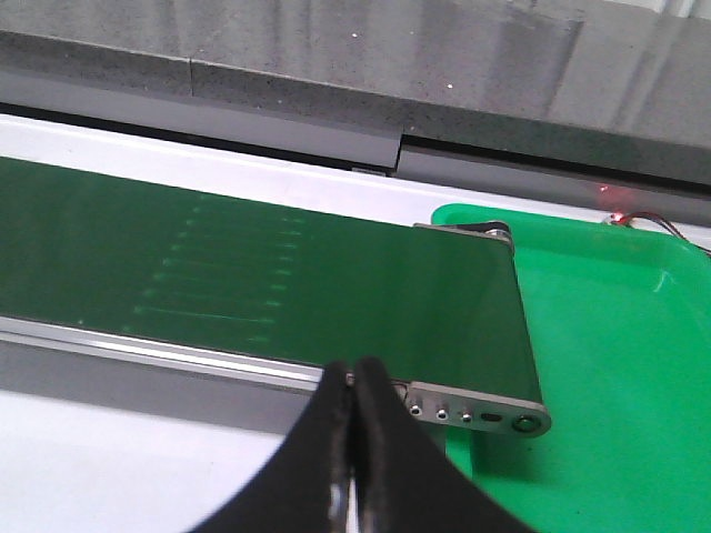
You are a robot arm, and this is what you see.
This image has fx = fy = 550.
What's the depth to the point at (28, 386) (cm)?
34.6
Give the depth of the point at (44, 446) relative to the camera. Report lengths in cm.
32.5
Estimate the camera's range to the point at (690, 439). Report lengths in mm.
384
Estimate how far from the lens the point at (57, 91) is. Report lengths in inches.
23.1
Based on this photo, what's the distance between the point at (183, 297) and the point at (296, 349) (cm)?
7.8
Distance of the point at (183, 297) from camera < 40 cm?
yes
